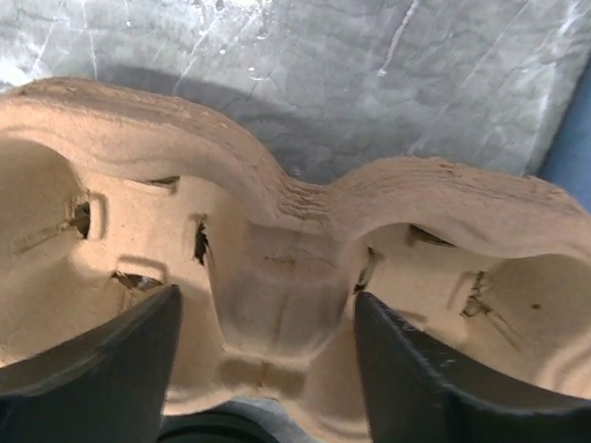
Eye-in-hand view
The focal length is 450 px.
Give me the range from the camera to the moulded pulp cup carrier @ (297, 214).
The depth is 5.1 in.

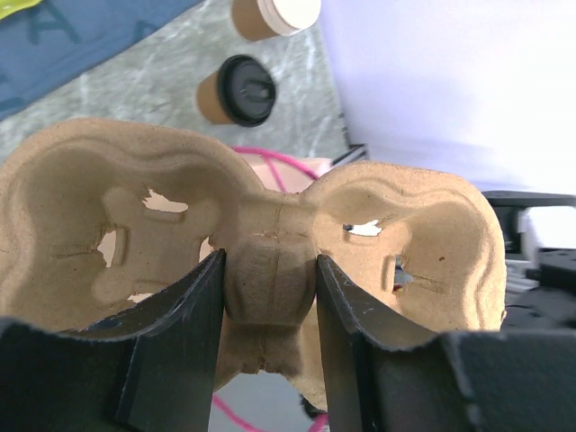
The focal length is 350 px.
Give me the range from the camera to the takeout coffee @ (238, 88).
The depth is 16.8 in.

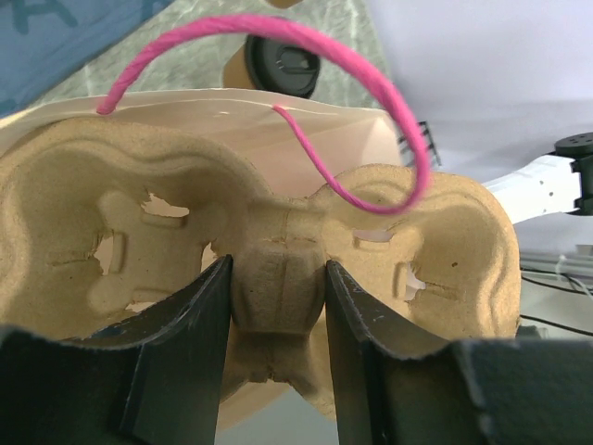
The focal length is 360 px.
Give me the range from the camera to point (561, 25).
The depth is 18.3 in.

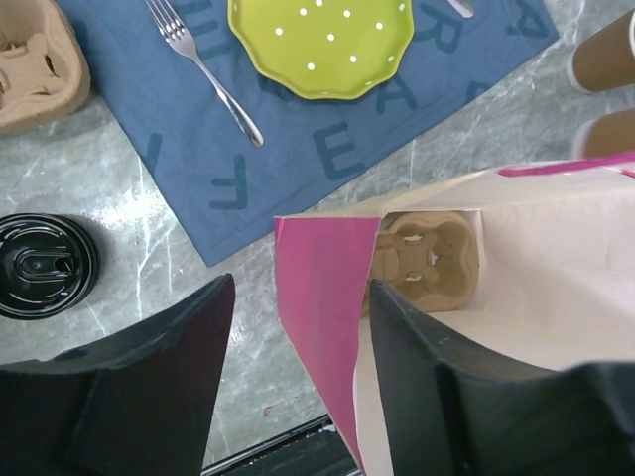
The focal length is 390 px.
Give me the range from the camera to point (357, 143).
The depth is 16.7 in.

